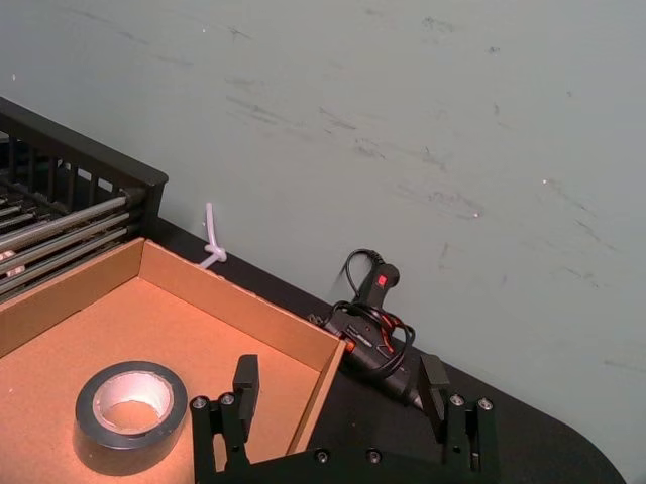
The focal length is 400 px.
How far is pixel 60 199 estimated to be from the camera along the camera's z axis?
38.9cm

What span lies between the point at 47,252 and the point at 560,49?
40.6 centimetres

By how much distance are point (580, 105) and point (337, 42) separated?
210mm

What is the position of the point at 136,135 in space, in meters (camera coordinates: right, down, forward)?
(-0.214, -0.128, 0.449)

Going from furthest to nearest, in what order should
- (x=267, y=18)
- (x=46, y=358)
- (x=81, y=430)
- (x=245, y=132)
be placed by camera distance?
(x=245, y=132)
(x=267, y=18)
(x=46, y=358)
(x=81, y=430)

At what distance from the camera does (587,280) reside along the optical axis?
14.34 inches

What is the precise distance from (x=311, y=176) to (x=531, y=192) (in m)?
0.20

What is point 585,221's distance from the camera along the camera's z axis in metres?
0.35

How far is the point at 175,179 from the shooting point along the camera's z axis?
45.2 centimetres

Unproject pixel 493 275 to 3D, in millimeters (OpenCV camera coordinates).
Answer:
(164, 27, 387)

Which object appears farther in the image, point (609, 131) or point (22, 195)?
point (22, 195)

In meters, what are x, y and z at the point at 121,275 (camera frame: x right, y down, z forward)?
(-0.174, 0.024, 0.337)

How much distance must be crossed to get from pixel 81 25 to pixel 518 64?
0.44 m

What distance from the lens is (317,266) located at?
435 mm

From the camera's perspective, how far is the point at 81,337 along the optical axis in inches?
11.19

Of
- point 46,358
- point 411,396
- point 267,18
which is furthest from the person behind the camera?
point 267,18

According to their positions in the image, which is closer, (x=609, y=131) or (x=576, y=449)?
(x=609, y=131)

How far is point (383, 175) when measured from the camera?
15.04 inches

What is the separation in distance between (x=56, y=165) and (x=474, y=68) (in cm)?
38.1

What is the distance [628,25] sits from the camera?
293 millimetres

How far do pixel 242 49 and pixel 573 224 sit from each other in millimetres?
346

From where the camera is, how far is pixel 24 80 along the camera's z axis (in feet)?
1.55

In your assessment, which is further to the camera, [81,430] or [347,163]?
[347,163]
